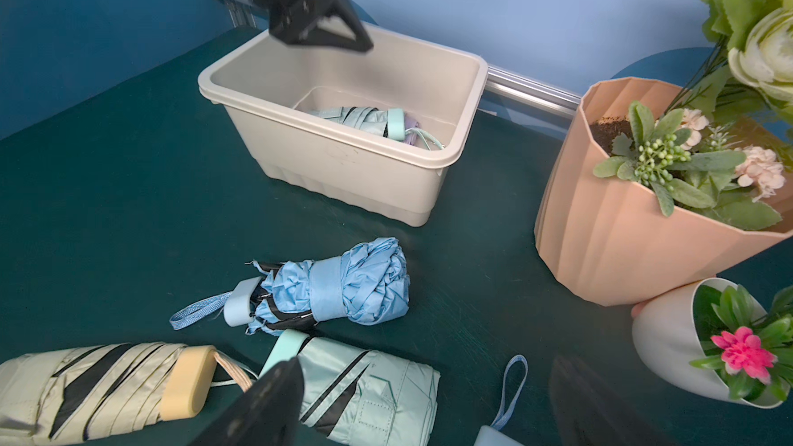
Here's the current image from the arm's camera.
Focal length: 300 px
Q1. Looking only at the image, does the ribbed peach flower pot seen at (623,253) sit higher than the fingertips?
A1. Yes.

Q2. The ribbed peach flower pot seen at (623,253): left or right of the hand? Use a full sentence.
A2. Compared with the jaws, the ribbed peach flower pot seen at (623,253) is off to the right.

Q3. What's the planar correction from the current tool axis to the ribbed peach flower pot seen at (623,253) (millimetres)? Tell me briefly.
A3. Move the gripper 187 millimetres right and 71 millimetres down.

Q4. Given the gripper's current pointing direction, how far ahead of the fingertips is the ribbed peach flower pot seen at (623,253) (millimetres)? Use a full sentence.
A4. Counting only the direction the gripper points, the ribbed peach flower pot seen at (623,253) is ahead of the jaw tips by 175 millimetres.

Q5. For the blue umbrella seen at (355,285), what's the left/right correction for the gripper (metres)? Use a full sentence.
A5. Lining my fingers up with the blue umbrella seen at (355,285) takes a sideways move of 0.067 metres left.

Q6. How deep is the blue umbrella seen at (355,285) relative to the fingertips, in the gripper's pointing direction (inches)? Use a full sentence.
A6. In the gripper's forward direction, the gap from the tips to the blue umbrella seen at (355,285) measures 6.8 inches.

